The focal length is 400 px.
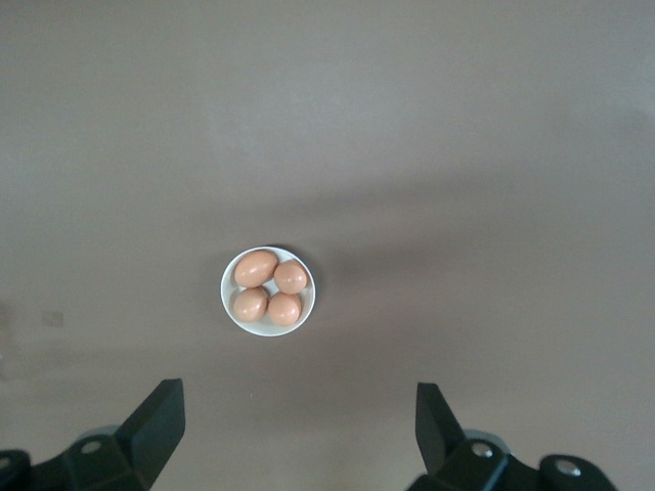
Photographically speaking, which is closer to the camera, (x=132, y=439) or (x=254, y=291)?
(x=132, y=439)

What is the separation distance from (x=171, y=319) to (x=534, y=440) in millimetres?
572

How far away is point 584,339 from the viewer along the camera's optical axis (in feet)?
1.840

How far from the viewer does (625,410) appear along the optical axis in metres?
0.586

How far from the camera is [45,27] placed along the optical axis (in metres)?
0.475

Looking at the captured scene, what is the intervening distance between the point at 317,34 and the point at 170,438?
468 millimetres

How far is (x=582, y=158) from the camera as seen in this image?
1.654ft

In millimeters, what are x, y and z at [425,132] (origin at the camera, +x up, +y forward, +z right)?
(145, 499, 120)

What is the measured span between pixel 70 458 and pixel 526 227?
1.780 ft

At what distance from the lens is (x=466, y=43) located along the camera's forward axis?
475mm

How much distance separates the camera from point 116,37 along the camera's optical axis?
0.476 meters

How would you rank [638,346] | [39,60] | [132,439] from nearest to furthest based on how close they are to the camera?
[132,439]
[39,60]
[638,346]

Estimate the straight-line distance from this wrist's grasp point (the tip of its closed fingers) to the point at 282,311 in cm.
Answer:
34.3

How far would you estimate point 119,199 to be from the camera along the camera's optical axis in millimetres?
521

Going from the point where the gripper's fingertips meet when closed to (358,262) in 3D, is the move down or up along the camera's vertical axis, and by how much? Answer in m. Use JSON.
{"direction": "up", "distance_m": 0.039}

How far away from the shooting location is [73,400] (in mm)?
589

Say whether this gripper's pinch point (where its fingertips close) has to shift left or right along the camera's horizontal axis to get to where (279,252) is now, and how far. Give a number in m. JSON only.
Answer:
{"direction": "left", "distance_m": 0.055}

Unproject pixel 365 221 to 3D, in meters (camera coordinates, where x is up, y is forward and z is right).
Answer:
(0.034, 0.525, 0.047)

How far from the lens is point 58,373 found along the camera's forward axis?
22.80 inches

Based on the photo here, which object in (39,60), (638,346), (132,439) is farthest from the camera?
(638,346)

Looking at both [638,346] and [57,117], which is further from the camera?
[638,346]

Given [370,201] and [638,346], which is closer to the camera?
[370,201]

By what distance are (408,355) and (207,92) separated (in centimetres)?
44.5

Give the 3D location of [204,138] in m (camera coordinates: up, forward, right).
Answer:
(0.138, 0.503, -0.160)

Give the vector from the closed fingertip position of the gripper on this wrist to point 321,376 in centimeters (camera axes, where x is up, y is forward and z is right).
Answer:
(-13.0, 41.3, -0.1)

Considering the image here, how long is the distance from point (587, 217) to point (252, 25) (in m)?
0.494

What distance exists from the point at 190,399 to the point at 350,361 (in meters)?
0.246
